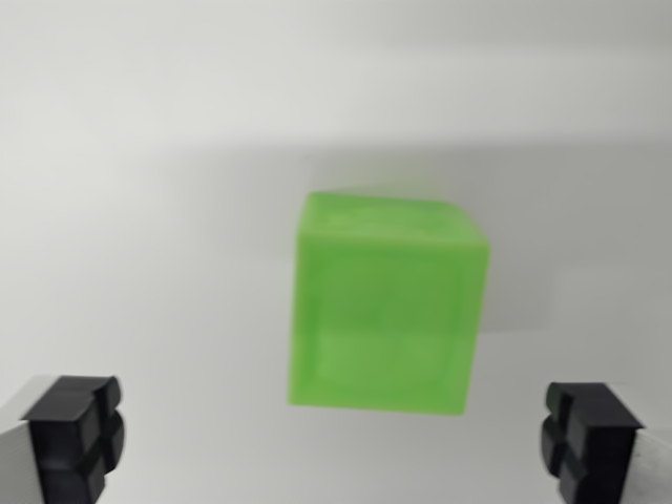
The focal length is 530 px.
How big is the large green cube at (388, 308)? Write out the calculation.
True size ~ 7.4 cm
Edges: (381, 409), (396, 198)
Size in the image = sqrt((396 - 381)**2 + (409 - 198)**2) = 212 px
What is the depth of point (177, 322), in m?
0.209
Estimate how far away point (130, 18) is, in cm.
18.1
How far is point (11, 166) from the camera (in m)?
0.194
